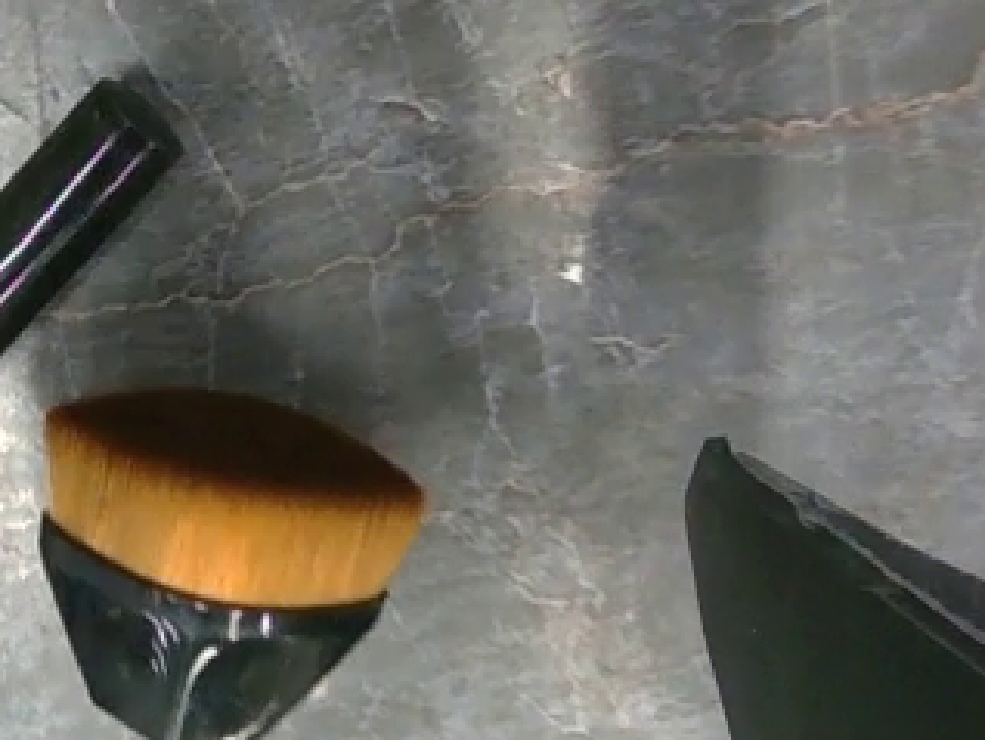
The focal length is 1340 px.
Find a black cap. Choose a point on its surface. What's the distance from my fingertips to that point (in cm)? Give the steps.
Where the fingertips would meet: at (310, 483), depth: about 15.0 cm
Black cap: at (97, 165), depth: about 15.8 cm
Forward = object depth - fingertip depth = 15.8 - 15.0 = 0.8 cm
Right of the fingertips: about -2.5 cm
Down from the fingertips: about -3.6 cm
Total distance = sqrt(forward^2 + right^2 + down^2) = sqrt(0.8^2 + (-2.5)^2 + (-3.6)^2) = 4.5 cm
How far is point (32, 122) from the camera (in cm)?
16.7
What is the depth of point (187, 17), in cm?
16.3
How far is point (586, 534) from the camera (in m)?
0.179
